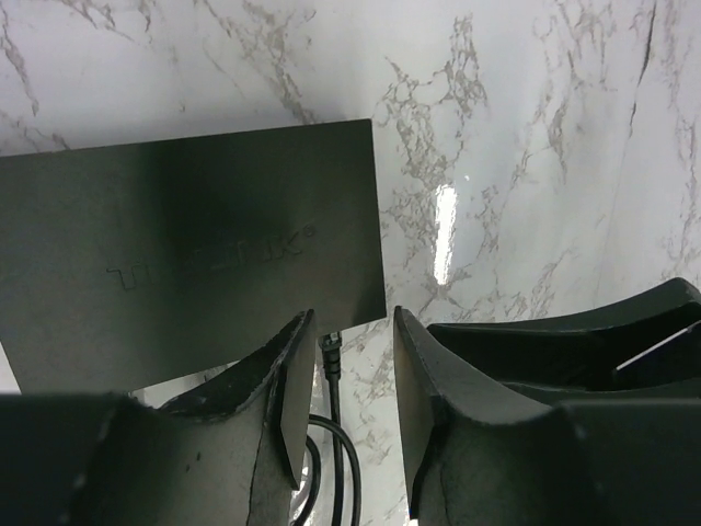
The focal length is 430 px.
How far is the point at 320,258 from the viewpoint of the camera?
19.9 cm

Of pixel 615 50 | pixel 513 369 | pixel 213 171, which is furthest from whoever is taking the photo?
pixel 615 50

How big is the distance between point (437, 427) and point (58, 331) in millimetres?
157

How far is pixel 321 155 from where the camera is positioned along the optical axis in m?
0.187

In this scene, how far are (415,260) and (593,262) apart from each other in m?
0.158

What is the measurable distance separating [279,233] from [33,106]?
105 millimetres

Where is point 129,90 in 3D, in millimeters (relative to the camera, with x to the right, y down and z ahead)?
(-93, -71, 174)

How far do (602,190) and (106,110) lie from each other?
12.11 inches

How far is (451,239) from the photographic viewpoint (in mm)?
260

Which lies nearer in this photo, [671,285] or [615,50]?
[671,285]

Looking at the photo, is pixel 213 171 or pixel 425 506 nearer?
pixel 425 506

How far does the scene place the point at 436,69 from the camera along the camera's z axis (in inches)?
8.97

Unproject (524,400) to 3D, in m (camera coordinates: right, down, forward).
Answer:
(0.030, 0.024, 0.075)

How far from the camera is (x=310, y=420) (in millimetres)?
233

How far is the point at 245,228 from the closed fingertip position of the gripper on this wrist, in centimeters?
6.5

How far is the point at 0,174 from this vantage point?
0.469 feet

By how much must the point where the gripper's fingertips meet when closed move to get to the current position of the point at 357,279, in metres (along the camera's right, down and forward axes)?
(0.002, -0.011, 0.062)

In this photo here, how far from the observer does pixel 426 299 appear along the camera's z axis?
0.264 meters

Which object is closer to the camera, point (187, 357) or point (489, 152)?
point (187, 357)

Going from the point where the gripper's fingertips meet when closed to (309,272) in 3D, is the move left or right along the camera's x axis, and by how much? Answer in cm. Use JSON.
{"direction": "left", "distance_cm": 2.0}

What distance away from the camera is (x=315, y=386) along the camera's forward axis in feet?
0.809

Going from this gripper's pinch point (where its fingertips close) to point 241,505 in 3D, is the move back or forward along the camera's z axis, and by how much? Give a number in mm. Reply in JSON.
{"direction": "back", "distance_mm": 84}

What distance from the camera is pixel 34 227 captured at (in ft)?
0.493

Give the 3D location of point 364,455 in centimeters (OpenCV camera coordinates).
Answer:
(0.5, 12.2, 27.5)

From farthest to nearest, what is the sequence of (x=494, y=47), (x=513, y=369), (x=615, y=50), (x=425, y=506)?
(x=615, y=50) > (x=494, y=47) > (x=513, y=369) > (x=425, y=506)

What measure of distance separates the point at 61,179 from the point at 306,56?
4.54 inches

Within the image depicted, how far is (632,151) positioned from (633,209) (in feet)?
0.147
